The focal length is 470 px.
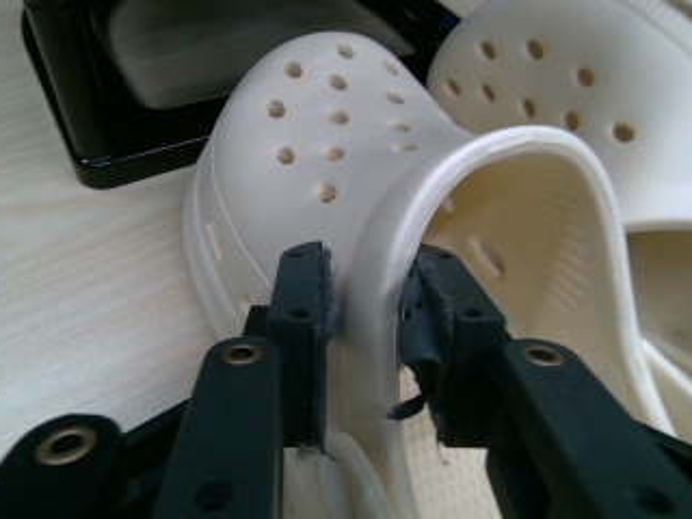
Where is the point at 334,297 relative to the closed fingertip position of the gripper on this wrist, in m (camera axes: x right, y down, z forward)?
(-0.007, 0.000, -0.020)

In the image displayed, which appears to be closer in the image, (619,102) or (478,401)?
(478,401)

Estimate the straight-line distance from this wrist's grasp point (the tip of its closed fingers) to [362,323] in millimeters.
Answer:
26

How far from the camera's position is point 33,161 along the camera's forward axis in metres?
0.210

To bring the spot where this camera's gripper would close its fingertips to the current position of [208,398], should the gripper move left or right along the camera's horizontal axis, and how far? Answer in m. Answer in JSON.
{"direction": "left", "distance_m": 0.023}

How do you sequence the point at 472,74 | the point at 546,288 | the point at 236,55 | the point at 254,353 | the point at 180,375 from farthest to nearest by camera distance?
the point at 236,55
the point at 472,74
the point at 180,375
the point at 546,288
the point at 254,353

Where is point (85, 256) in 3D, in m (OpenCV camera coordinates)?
(-0.106, -0.001, 0.185)

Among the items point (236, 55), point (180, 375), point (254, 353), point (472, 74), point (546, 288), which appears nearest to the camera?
point (254, 353)

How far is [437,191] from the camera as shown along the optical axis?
0.088 metres

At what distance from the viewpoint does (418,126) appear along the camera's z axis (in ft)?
0.491

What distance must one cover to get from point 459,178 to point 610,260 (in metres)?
0.056

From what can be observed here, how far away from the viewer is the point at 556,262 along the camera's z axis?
0.440ft

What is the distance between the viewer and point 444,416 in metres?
0.079

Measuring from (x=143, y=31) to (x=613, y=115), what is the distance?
266 millimetres

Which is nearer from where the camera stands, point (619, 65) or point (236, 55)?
point (619, 65)

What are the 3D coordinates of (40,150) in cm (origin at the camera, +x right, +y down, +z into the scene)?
(-14.5, -5.2, 21.5)

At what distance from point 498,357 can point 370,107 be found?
112mm

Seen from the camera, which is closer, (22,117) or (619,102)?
(619,102)

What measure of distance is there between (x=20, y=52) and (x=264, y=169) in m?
0.216

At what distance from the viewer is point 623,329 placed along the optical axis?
4.35 inches

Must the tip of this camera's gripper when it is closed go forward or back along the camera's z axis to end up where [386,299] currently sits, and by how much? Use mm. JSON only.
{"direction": "back", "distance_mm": 27}

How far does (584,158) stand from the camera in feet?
0.351

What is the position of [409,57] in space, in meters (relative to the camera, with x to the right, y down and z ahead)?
(0.039, -0.125, 0.292)

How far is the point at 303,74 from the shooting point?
170 mm

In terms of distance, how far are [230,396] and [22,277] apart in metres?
0.159

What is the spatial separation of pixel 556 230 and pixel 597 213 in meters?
0.014

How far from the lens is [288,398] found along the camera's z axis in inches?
3.01
